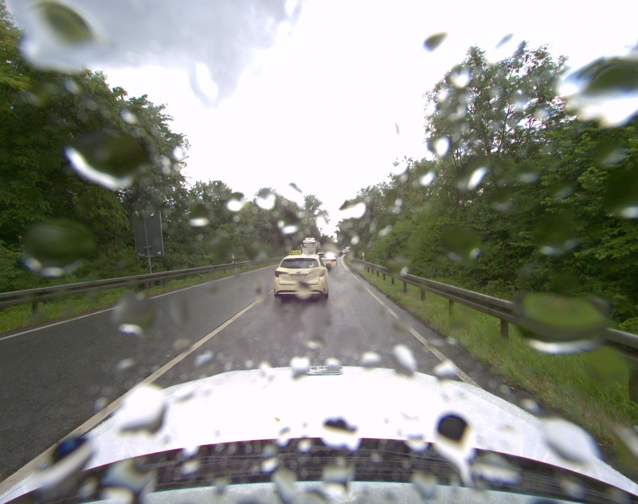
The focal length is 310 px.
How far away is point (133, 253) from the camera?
15993mm

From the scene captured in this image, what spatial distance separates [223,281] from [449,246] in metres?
11.8

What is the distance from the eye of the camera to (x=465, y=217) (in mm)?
15011

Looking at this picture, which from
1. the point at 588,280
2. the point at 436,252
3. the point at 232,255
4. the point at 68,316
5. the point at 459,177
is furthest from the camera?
the point at 232,255

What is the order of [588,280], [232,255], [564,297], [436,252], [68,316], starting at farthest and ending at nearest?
[232,255] → [436,252] → [564,297] → [68,316] → [588,280]

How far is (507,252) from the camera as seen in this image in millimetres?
11681

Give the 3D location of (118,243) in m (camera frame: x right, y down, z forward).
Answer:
(-9.58, -0.38, 14.64)

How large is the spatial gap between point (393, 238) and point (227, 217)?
2028 cm

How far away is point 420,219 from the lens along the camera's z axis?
75.3ft

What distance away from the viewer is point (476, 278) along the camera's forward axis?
12.5 meters

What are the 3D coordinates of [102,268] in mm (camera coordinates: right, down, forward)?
(-9207, 702, 13006)

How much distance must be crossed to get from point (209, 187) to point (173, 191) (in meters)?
16.7

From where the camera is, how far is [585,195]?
7.43 m

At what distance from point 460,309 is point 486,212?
22.1 ft

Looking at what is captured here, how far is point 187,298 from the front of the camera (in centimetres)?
1035

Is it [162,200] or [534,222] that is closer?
[534,222]

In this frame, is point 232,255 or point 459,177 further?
point 232,255

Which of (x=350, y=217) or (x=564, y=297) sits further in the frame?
(x=350, y=217)

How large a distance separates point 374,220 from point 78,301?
141 ft

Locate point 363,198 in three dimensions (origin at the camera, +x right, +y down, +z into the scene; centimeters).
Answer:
(725, -867, 5120)

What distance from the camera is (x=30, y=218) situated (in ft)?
35.1

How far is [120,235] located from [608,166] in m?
19.1

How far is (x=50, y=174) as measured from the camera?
42.2 ft
